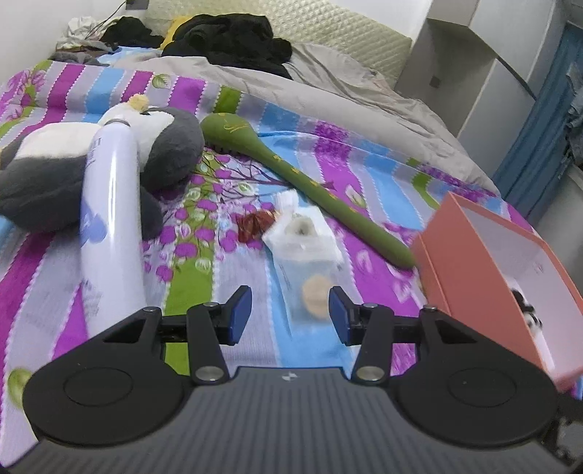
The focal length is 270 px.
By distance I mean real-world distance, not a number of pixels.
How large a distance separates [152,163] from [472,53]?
224.4 centimetres

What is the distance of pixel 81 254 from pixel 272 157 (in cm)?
33.0

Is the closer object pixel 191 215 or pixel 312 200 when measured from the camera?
pixel 191 215

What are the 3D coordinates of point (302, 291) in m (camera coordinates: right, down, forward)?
(0.011, 0.062, 0.273)

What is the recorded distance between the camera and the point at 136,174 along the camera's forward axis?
228mm

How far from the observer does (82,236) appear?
0.178 metres

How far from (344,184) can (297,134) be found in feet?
0.474

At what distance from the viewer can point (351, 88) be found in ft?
2.857

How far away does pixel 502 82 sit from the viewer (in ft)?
4.286

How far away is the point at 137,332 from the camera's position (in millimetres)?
78

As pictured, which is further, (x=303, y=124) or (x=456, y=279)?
(x=303, y=124)

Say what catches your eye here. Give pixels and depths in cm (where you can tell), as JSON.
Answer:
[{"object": "small panda", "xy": [527, 310]}, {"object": "white spray can", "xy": [111, 226], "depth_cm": 18.7}, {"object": "salmon box", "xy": [492, 270], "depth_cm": 23.7}, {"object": "beige puff", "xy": [310, 288], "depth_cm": 27.9}, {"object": "white packet", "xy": [302, 233], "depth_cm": 32.5}, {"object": "grey duvet", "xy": [328, 106], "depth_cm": 58.6}]

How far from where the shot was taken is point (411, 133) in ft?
2.181

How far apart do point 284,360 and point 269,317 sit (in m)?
0.046

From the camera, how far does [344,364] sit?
0.234 meters

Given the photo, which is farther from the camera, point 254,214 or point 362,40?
point 362,40

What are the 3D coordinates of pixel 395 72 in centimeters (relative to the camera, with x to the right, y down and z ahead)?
(76.8, -115.3, 165.8)

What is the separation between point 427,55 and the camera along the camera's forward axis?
1.593 m
